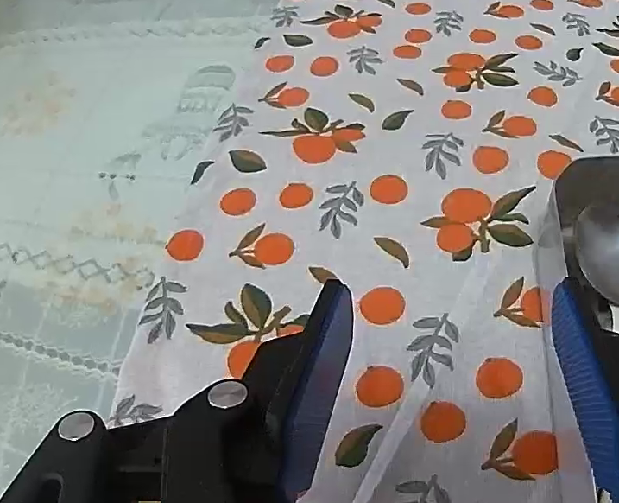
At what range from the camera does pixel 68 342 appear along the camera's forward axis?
28.2 cm

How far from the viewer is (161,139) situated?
1.182 ft

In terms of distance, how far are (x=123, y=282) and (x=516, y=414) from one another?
0.718ft

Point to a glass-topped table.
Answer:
(22, 124)

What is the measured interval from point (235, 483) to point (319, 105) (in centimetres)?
30.7

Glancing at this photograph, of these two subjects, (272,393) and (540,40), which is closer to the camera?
(272,393)

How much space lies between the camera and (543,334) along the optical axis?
0.234 meters

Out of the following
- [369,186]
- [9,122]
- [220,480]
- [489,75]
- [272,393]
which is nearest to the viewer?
[220,480]

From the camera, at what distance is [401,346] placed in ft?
0.807

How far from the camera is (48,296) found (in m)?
0.303

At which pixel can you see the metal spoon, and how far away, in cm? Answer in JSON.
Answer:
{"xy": [615, 251], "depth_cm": 20.1}

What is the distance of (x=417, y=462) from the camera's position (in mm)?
214

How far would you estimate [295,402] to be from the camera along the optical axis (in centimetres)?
9.3

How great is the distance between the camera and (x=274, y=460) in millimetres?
83

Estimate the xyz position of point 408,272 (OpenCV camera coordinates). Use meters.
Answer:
(0.050, 0.011, 0.268)

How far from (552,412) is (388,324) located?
8.8 centimetres

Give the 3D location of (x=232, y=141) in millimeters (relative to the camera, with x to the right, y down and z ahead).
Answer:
(-52, -70, 342)

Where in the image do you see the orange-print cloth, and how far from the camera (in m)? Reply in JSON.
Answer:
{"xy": [499, 54], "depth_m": 0.356}

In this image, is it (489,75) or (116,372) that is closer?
(116,372)

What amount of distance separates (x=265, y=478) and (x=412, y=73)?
331mm
